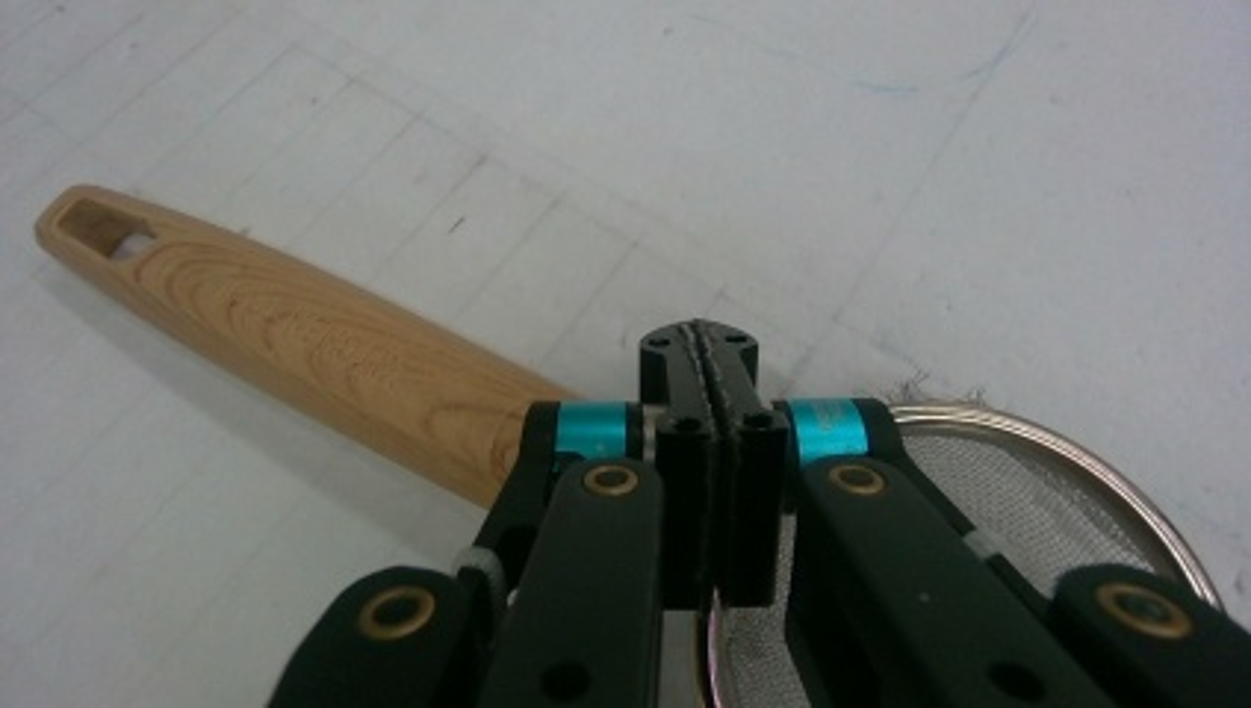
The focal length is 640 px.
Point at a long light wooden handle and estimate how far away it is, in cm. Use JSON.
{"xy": [299, 346], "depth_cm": 11.1}
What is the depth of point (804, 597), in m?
0.07
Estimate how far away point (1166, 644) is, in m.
0.05
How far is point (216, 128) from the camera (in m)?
0.14
